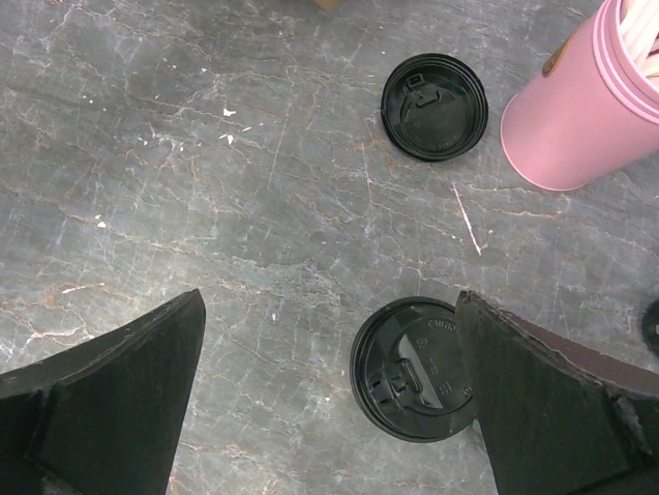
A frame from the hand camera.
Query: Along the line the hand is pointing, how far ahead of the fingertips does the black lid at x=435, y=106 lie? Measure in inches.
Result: About 10 inches along the axis.
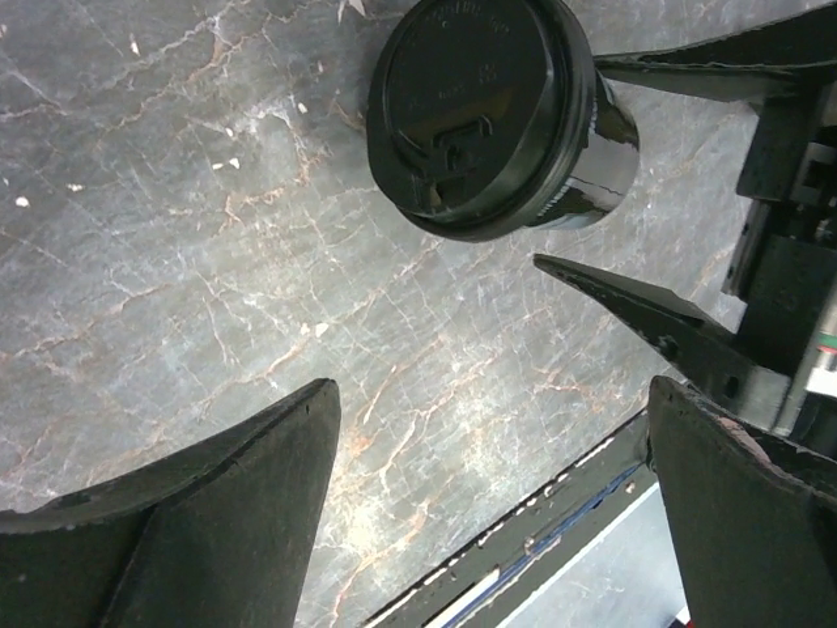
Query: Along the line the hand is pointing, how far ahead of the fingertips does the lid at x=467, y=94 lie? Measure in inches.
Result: About 4 inches along the axis.
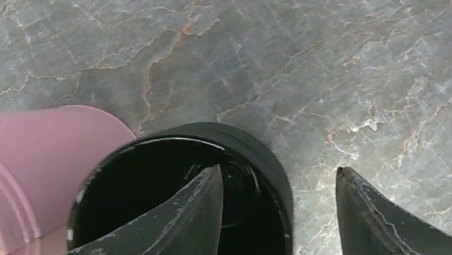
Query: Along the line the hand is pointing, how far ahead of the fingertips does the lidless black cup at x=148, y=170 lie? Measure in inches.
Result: About 1 inch along the axis.
